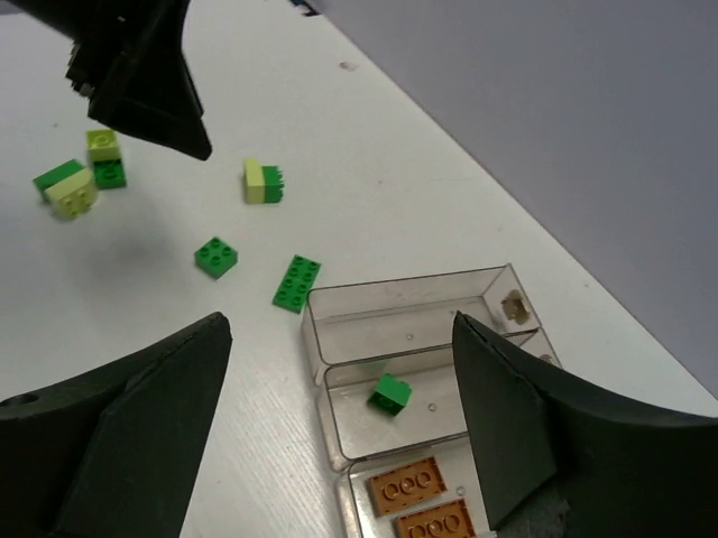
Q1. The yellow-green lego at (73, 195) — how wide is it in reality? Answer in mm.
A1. 45 mm

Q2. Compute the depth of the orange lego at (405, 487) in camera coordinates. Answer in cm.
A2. Roughly 38.2 cm from the viewpoint.

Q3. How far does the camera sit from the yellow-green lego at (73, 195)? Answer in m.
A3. About 0.453 m from the camera.

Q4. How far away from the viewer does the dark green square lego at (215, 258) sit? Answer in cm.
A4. The dark green square lego at (215, 258) sits about 45.6 cm away.

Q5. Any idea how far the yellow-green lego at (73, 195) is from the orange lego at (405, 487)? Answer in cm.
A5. Estimated: 43.7 cm.

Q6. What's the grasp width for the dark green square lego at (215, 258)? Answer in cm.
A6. Close to 3.7 cm.

